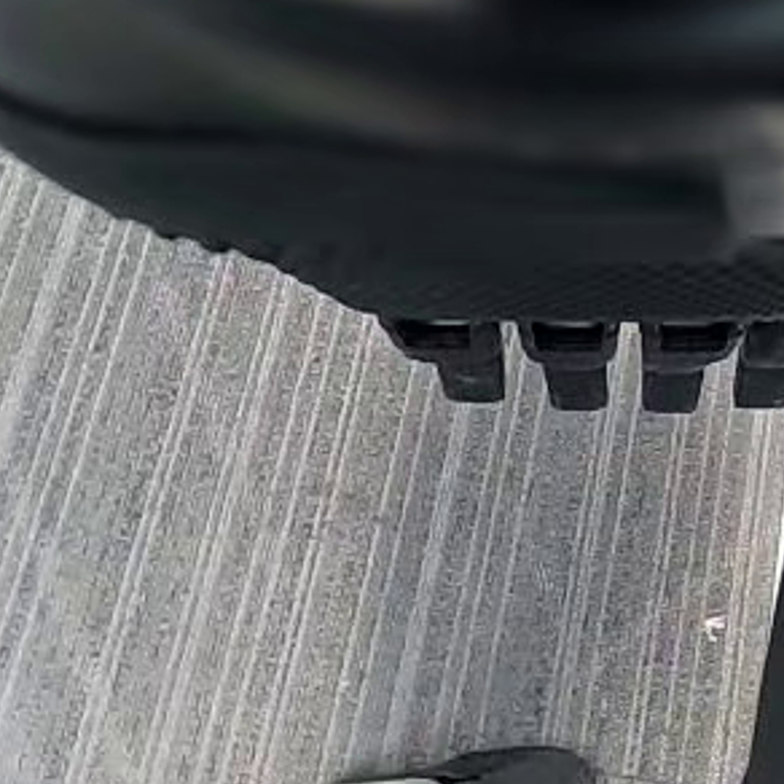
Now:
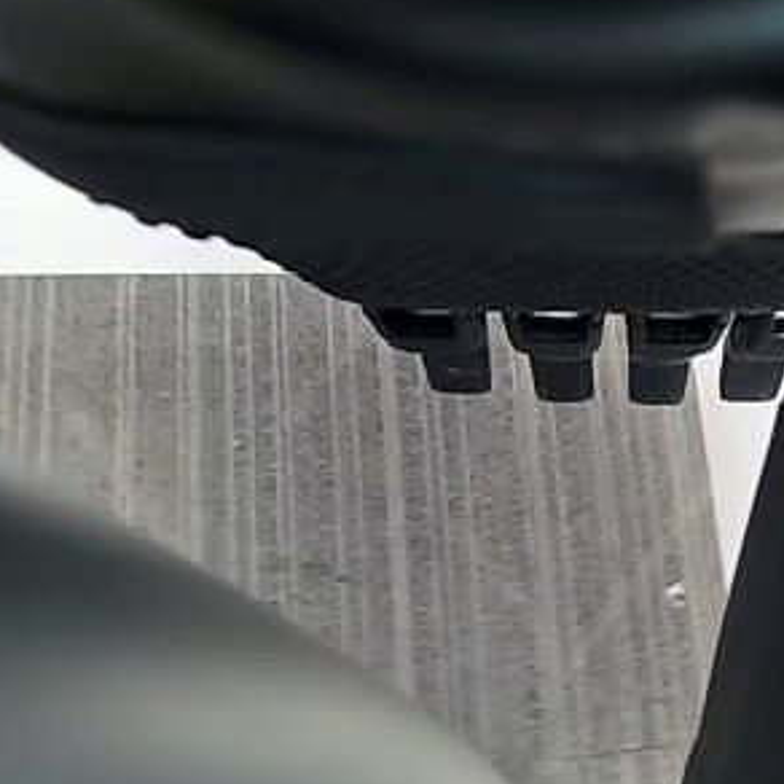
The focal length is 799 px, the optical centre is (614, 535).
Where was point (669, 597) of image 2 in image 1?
[706, 629]
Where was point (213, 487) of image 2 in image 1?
[278, 392]
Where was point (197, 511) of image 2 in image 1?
[256, 412]
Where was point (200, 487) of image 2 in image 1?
[265, 389]
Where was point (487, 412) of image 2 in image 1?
hidden
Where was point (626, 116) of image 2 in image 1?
on the gripper
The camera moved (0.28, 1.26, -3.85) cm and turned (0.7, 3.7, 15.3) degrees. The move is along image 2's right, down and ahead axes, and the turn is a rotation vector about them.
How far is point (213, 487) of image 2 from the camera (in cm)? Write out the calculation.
In image 1: (278, 392)
Lens distortion: small
Corrected for the turn = (278, 392) rotated by (-0.7, -3.7, -15.3) degrees = (191, 501)
Disparity in x = 191 - 213 = -22 px
Pixels from centre = 191 - 614 = -423 px
Depth = (focal length · move right - pixels from centre · move ahead) / disparity = (799 · 0.28 - (-423) · (-3.85)) / (-22) = (223.72 - 1628.55) / (-22) = -1404.83 / (-22) = 63.9 cm
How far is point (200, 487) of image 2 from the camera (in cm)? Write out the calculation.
In image 1: (265, 389)
Lens distortion: small
Corrected for the turn = (265, 389) rotated by (-0.7, -3.7, -15.3) degrees = (177, 502)
Disparity in x = 177 - 200 = -23 px
Pixels from centre = 177 - 614 = -437 px
Depth = (focal length · move right - pixels from centre · move ahead) / disparity = (799 · 0.28 - (-437) · (-3.85)) / (-23) = (223.72 - 1682.45) / (-23) = -1458.73 / (-23) = 63.4 cm
